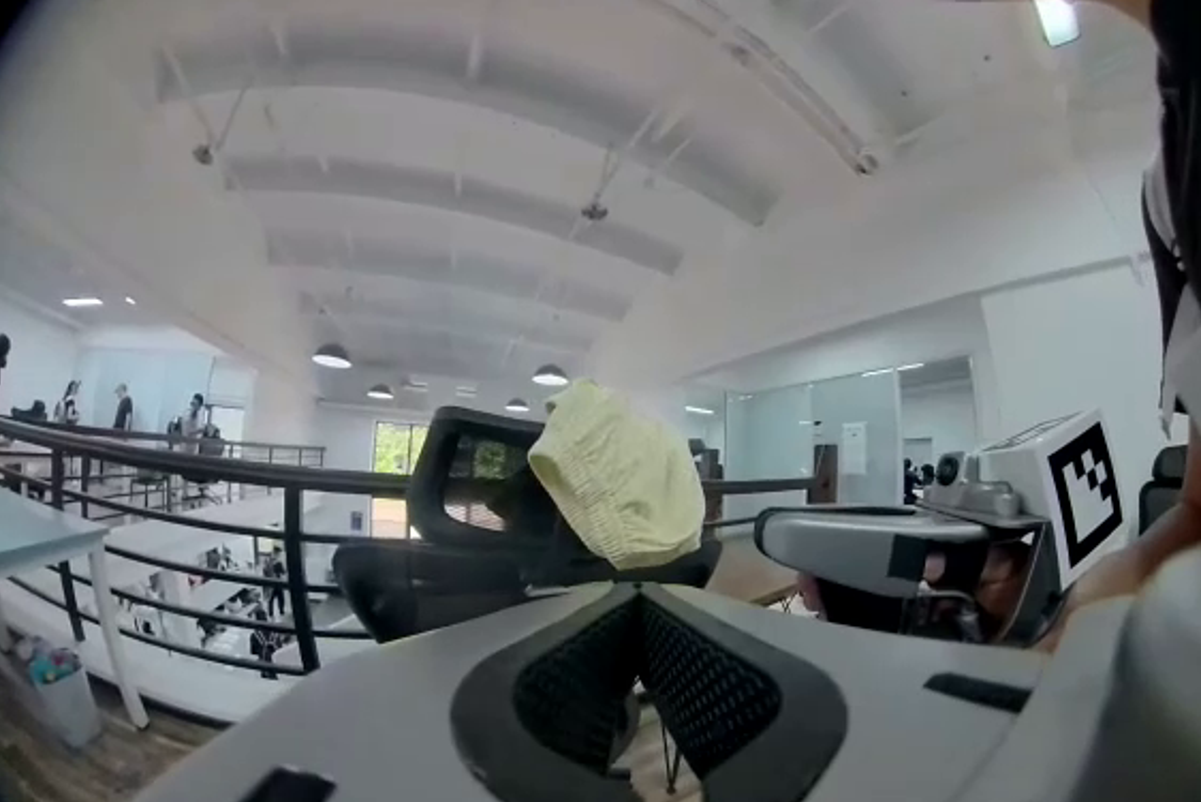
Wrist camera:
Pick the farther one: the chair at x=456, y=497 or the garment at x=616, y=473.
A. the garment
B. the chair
B
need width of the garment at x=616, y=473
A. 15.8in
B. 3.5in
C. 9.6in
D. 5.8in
D
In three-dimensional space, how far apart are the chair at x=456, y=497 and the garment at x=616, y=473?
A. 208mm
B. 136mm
A
